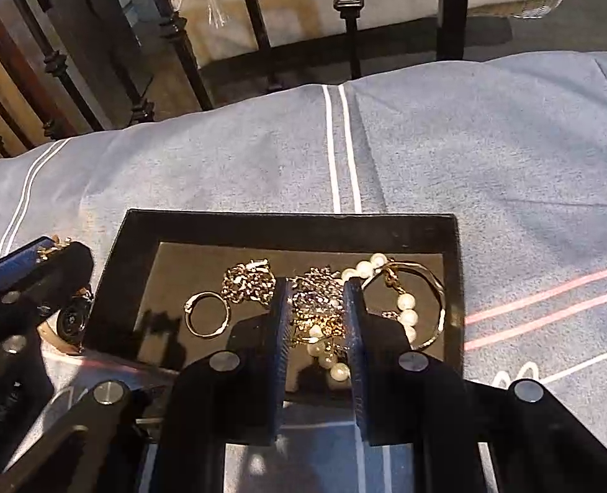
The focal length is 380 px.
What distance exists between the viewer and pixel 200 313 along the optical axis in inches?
8.96

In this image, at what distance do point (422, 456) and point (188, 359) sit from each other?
0.609 feet

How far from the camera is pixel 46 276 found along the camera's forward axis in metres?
0.113

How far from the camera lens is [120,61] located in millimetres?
460

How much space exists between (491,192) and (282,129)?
6.24 inches

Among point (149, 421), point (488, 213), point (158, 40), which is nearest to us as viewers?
point (149, 421)

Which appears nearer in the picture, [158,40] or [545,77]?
[545,77]

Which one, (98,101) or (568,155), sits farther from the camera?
(98,101)

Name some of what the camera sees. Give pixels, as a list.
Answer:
- gold ring [207, 314]
- thin gold bangle [431, 295]

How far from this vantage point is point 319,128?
272 millimetres

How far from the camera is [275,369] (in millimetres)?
84

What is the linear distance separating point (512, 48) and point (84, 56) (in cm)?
134.8

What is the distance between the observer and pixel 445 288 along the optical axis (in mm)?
196

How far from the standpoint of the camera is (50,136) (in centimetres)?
58.2

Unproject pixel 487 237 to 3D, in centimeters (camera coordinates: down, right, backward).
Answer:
(-0.2, 10.6, -20.2)

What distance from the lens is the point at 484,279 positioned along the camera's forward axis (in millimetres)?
193

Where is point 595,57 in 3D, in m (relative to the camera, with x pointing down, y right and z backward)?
(-0.157, 0.262, -0.234)

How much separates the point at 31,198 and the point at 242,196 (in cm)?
22.6
